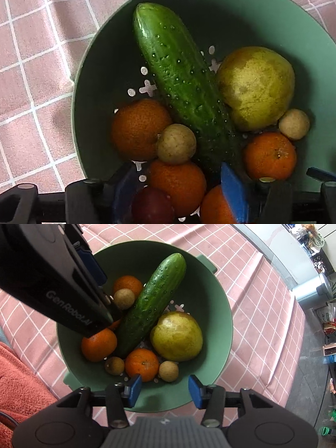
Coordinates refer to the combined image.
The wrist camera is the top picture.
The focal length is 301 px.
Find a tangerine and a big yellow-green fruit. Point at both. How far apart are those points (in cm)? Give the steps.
Tangerine: at (177, 186), depth ≈ 18.8 cm
Big yellow-green fruit: at (256, 87), depth ≈ 20.6 cm
Gap in the image plane ≈ 8.4 cm
Depth gap = 20.6 - 18.8 = 1.8 cm
Total distance = sqrt(gap in the image plane^2 + depth gap^2) = sqrt(8.4^2 + 1.8^2) = 8.6 cm
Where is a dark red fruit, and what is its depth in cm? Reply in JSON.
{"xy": [152, 209], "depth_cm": 16.3}
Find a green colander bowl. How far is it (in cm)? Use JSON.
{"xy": [318, 29], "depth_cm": 20.8}
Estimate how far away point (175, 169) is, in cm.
19.3
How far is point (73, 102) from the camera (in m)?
0.155
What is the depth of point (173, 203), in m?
0.184
